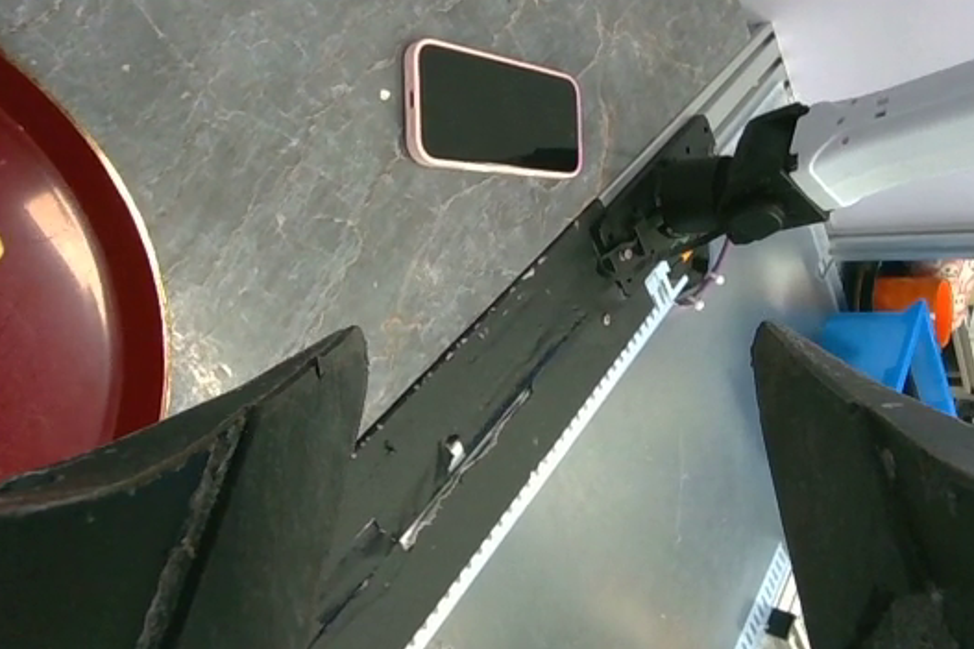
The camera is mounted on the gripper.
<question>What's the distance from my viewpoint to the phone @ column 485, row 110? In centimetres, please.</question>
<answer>~46.4 cm.</answer>
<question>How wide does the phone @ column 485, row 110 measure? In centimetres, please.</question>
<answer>~7.6 cm.</answer>
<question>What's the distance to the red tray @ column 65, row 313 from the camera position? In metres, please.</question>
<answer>~0.293 m.</answer>
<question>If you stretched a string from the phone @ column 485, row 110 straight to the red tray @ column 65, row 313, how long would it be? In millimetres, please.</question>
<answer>~256 mm.</answer>
